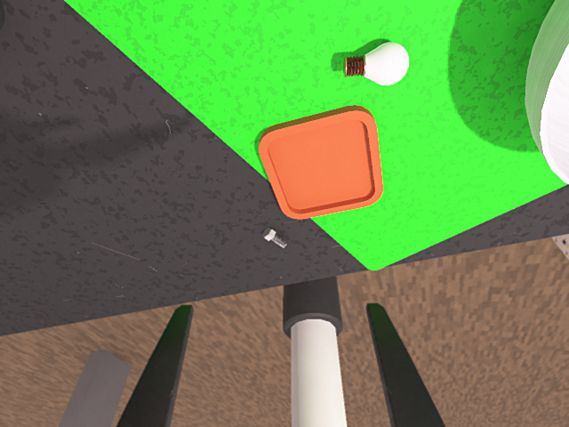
(1) Can you tell me whether the tray @ x=324, y=162 or the bulb @ x=380, y=64 is closer to the camera?
Solution: bulb
(2) Can you tell me whether pixel x=165, y=60 or the bolt @ x=274, y=237 is closer to the camera?
Solution: pixel x=165, y=60
(3) Can you tell me whether pixel x=349, y=326 or pixel x=227, y=12 is closer to the camera?
Solution: pixel x=227, y=12
(4) Can you tell me whether pixel x=95, y=384 or pixel x=273, y=275 is closer to the camera?
Solution: pixel x=273, y=275
(5) Can you tell me whether pixel x=70, y=266 or pixel x=480, y=253 is closer to the camera?
Solution: pixel x=70, y=266
(6) I want to know how far the tray @ x=324, y=162 is from pixel x=480, y=253. Answer in inches. Leave out the unit.
Solution: 58.3
